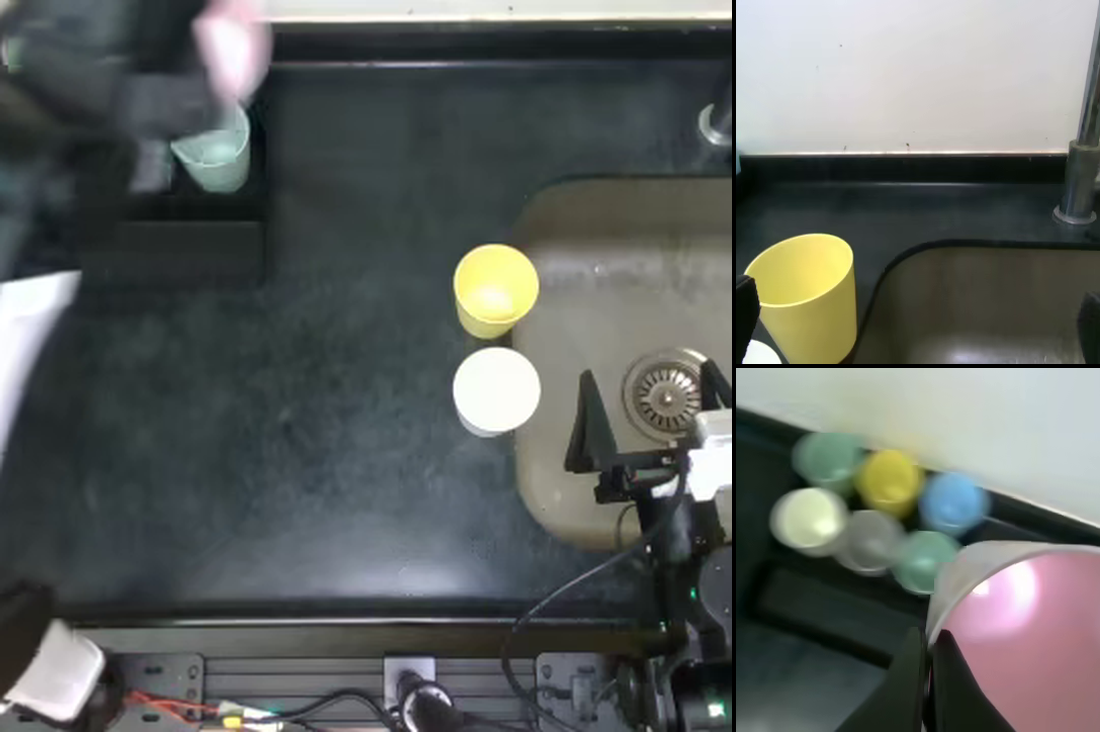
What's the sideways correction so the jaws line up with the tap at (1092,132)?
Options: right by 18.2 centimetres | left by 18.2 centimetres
right by 18.2 centimetres

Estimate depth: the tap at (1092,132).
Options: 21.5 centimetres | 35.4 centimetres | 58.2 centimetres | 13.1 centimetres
35.4 centimetres

